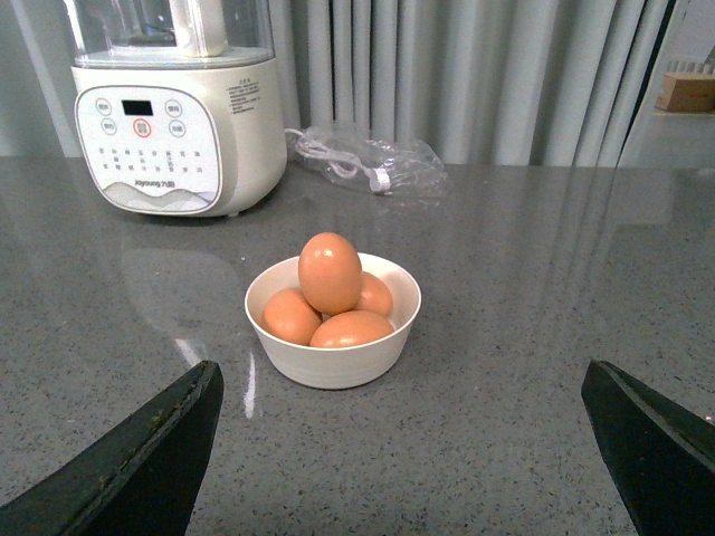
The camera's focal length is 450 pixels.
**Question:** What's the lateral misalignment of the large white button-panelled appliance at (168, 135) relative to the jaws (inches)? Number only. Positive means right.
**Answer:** -7.8

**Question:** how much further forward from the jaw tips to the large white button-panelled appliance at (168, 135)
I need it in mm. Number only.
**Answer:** 372

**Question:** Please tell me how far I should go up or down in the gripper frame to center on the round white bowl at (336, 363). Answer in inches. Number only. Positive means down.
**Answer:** 4.3

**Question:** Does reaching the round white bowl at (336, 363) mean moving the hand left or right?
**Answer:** left

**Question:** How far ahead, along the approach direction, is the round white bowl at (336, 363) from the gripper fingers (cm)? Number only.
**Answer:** 12.7

